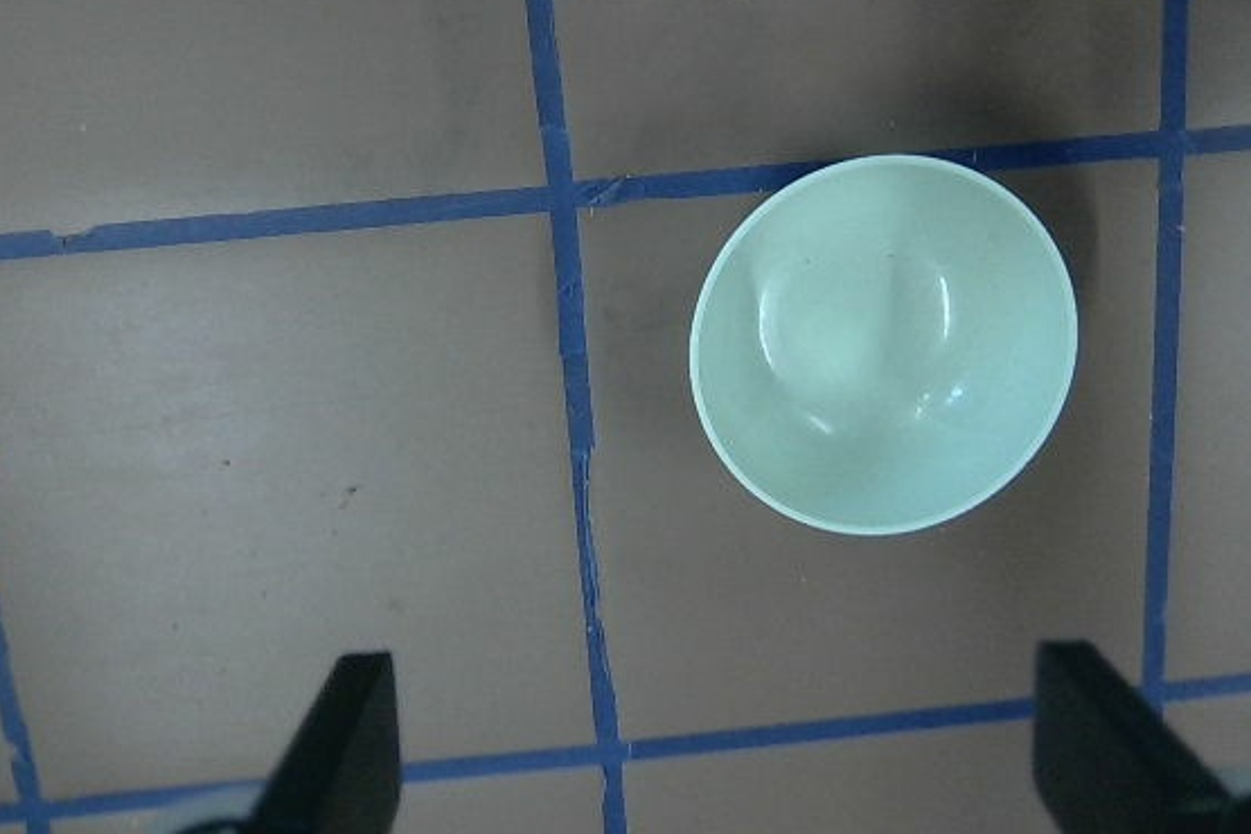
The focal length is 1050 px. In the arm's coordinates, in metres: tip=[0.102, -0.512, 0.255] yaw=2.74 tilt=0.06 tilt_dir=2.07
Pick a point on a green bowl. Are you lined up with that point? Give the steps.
Green bowl: pixel (884, 325)
Where the gripper would land: (631, 342)
Error right in the image: about 0.101 m
Error up in the image: about 0.004 m
Image right, in the arm's axes = (cos(yaw), sin(yaw)) = (cos(2.74), sin(2.74)) = (-0.920, 0.391)
Image up, in the arm's axes = (-sin(yaw), cos(yaw)) = (-0.391, -0.920)
Move = error right * image right + error up * image up = 0.101 * (-0.920, 0.391) + 0.004 * (-0.391, -0.920) = (-0.094, 0.036) m
Target = tip + move = (0.102, -0.512) + (-0.094, 0.036) = (0.008, -0.476) m
Length of the move = sqrt((-0.094)^2 + 0.036^2) = 0.101 m
Lined up (within 0.02 m)? 0.101 >= 0.02, so no
